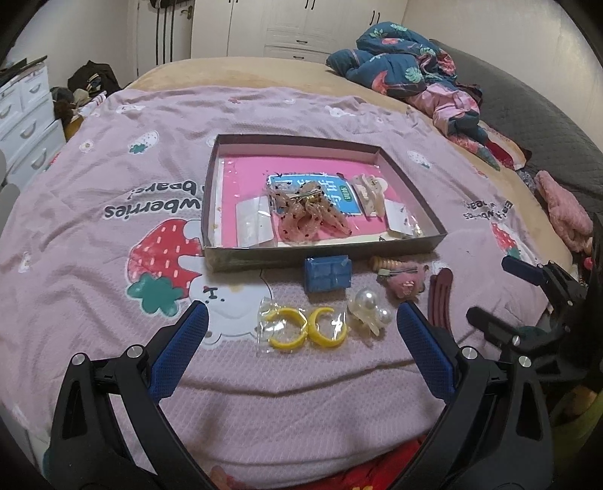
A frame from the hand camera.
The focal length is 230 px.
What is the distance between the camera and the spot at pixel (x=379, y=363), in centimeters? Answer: About 18.8 cm from the camera.
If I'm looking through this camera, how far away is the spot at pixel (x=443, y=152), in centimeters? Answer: Close to 55.7 cm.
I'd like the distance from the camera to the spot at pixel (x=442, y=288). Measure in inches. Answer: Roughly 9.6 in.
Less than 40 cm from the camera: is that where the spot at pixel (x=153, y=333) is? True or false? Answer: true
